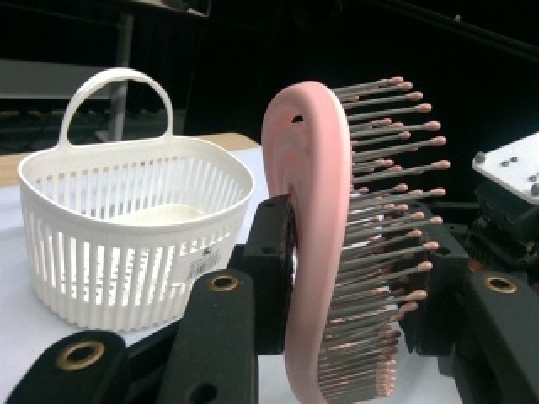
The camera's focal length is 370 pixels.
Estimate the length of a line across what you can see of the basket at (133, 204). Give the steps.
True size ≈ 16.8 cm
Edge pixels: (41, 300), (187, 138)
Size in the image = sqrt((187 - 41)^2 + (300 - 138)^2) = 218 px
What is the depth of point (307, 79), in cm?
157.1
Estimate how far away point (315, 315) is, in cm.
7.4
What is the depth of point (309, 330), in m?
0.076
